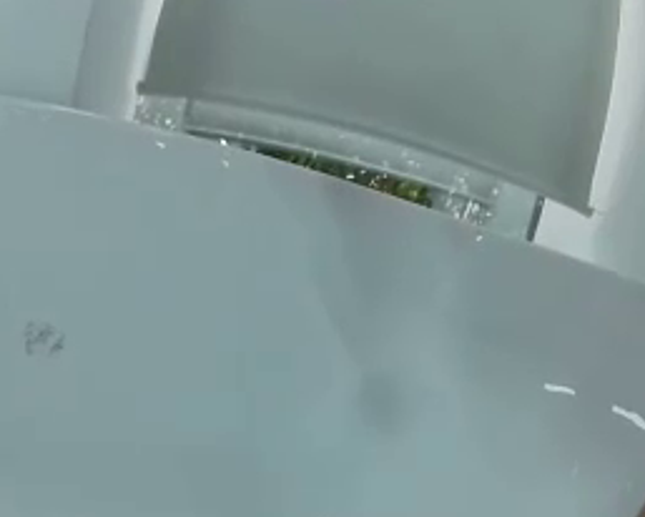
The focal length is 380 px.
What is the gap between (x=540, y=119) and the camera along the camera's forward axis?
595 mm

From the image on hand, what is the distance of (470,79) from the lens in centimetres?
57.1

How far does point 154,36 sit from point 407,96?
1.221 ft

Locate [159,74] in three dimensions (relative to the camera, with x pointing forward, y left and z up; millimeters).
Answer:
(512, 225, 272)

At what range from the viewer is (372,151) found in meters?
0.85

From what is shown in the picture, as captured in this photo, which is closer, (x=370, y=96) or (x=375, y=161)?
(x=370, y=96)

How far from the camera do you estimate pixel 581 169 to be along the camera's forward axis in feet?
2.02

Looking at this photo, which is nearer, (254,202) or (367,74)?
(254,202)

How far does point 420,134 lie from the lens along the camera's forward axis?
564mm

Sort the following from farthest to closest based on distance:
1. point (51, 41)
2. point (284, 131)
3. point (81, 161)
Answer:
point (284, 131) → point (51, 41) → point (81, 161)

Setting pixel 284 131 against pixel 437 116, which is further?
pixel 284 131

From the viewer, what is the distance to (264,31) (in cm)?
52.7

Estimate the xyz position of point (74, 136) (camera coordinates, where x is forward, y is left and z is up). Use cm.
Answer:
(28.9, 20.5, 11.2)

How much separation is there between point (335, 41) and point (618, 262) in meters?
0.57

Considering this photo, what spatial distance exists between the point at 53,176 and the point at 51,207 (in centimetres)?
2.6

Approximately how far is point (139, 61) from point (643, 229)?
0.81 m

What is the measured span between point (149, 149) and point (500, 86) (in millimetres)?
538

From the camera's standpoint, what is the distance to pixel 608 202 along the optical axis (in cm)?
60.6

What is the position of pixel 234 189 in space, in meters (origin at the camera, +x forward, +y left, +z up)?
(0.305, 0.070, 0.057)

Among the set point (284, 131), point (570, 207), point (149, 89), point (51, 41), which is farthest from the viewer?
point (284, 131)

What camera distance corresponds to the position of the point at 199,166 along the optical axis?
30.2 centimetres

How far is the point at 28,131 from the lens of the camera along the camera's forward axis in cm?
28.2

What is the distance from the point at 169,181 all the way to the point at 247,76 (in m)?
0.30
